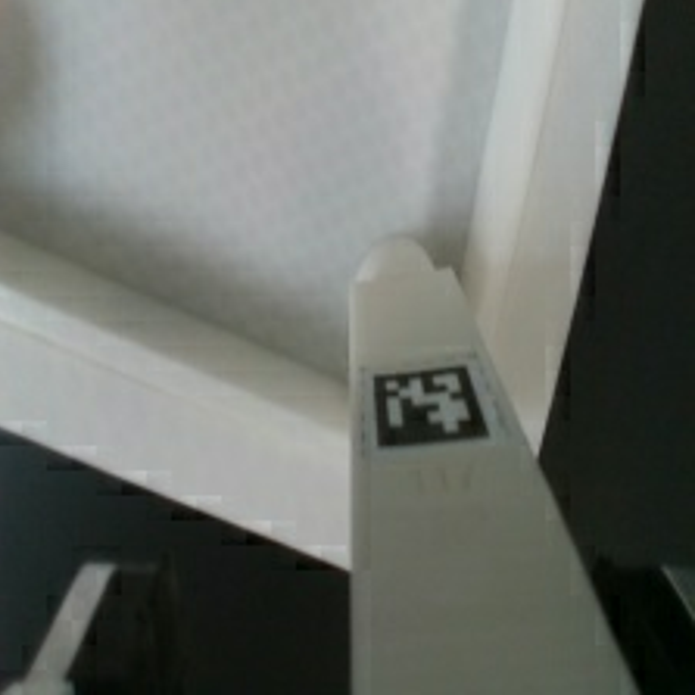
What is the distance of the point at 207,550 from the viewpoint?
7.80 inches

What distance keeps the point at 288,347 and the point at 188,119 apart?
55 mm

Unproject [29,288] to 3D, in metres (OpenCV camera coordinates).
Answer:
(-0.104, -0.011, 0.162)

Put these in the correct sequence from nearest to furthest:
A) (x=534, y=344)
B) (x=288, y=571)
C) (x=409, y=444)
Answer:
(x=409, y=444)
(x=534, y=344)
(x=288, y=571)

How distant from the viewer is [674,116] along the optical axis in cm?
16.6

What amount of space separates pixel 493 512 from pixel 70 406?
0.137 m

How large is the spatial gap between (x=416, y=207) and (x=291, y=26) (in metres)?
0.054

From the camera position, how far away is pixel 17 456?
19.1cm

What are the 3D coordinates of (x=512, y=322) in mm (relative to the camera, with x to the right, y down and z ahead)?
(51, -4, 151)

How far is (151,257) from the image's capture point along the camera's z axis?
0.175 m

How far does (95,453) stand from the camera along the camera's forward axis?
159mm

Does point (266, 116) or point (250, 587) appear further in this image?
point (250, 587)

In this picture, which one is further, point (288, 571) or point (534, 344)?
point (288, 571)

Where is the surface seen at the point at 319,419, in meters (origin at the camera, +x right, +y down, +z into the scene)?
(-0.009, 0.013, 0.164)

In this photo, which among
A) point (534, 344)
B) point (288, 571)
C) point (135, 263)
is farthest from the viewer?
point (288, 571)

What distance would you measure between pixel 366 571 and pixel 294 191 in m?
0.114

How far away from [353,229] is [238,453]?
58 mm

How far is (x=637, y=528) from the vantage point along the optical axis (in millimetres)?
194

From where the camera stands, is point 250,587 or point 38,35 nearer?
point 38,35

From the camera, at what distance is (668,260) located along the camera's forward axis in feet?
0.573

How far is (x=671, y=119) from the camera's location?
0.544 feet

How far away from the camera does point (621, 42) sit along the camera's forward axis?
13.6 centimetres
